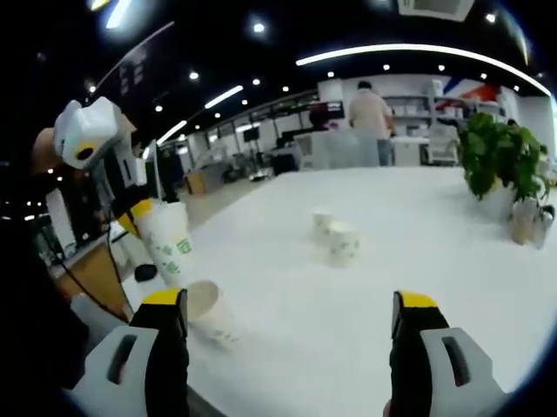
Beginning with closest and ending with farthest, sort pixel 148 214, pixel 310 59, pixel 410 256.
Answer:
1. pixel 148 214
2. pixel 410 256
3. pixel 310 59

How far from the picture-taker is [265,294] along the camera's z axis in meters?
0.318

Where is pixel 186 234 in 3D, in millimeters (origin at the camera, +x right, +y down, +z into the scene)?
(-110, 25, 178)

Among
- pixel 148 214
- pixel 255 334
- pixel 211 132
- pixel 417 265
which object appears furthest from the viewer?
pixel 211 132

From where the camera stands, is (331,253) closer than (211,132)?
Yes

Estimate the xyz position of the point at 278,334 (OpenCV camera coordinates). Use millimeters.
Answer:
(-14, 184, 231)

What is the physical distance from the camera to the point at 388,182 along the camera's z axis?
0.733m

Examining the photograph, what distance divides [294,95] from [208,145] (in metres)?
3.102

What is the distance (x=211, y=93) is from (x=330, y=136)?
4.356 metres

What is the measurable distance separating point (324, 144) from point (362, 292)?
3.537ft

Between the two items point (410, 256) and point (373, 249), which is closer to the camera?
point (410, 256)

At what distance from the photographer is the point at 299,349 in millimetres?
201

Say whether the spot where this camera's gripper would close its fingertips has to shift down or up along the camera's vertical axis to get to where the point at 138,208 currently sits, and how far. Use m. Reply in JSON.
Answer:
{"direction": "up", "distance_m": 0.059}

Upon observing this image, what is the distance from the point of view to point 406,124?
358.4 centimetres

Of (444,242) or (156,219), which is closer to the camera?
(156,219)

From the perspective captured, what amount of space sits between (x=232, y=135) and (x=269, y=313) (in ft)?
19.526

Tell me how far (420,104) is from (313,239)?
16.741 feet

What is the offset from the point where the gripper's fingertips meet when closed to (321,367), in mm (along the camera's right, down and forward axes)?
(31, 142, 40)

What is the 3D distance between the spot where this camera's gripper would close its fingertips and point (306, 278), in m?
0.222

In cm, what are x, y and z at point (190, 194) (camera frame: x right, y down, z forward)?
(-296.9, -53.9, 506.4)

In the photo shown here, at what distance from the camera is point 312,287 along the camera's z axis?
312 mm

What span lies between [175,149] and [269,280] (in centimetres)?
613.0

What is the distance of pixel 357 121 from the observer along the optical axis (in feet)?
6.783

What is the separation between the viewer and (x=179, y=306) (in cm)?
7.4

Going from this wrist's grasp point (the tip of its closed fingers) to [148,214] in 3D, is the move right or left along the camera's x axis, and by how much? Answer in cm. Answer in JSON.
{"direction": "left", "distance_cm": 15.4}

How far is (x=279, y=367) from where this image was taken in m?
0.179

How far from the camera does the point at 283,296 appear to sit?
305 mm
